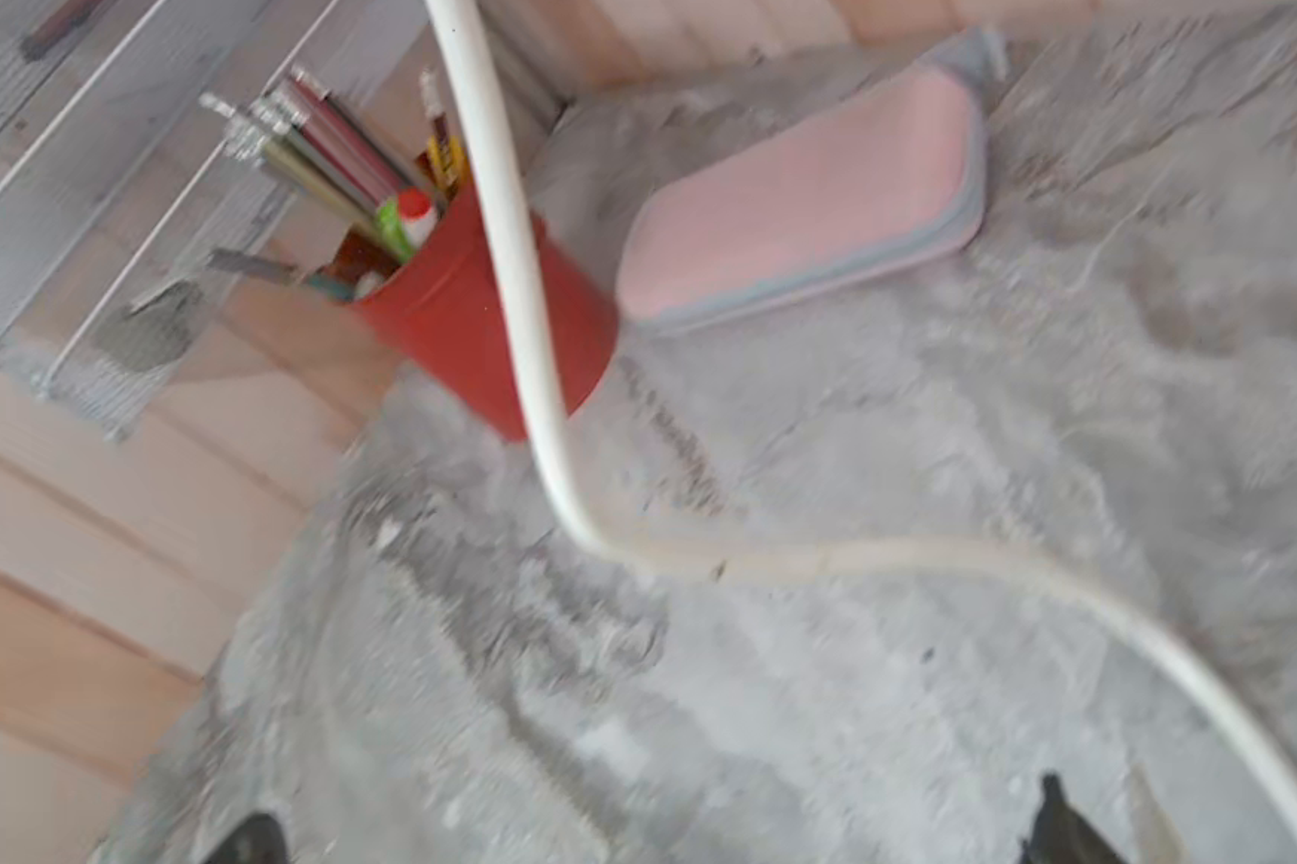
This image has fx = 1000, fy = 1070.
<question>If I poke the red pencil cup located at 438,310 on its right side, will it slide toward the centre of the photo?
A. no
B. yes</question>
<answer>A.</answer>
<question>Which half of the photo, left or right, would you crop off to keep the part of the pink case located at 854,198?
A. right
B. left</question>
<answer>B.</answer>
